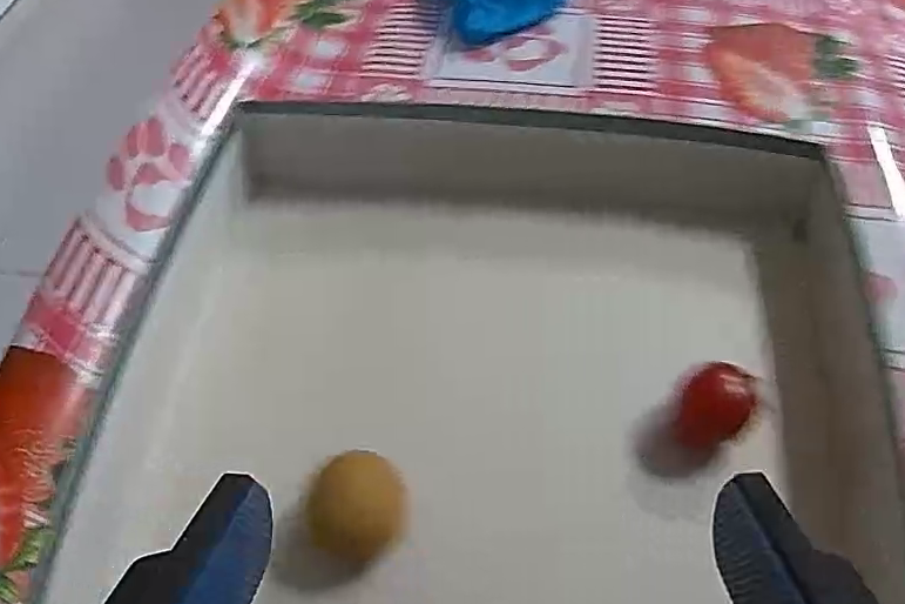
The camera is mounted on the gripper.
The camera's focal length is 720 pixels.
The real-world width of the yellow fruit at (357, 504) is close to 0.026 meters.
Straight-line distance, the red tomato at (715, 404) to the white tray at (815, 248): 0.077 meters.
